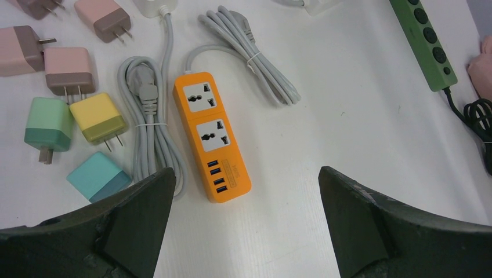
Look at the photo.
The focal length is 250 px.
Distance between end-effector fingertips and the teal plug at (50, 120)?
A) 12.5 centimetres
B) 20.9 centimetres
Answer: B)
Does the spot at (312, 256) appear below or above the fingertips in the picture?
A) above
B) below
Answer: B)
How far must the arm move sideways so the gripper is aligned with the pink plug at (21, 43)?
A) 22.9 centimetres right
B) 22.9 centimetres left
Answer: B)
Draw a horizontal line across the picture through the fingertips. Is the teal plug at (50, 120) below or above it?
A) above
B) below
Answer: A)
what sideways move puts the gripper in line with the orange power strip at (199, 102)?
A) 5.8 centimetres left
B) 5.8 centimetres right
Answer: A)
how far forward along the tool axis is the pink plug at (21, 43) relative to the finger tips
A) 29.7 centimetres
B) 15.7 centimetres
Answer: B)
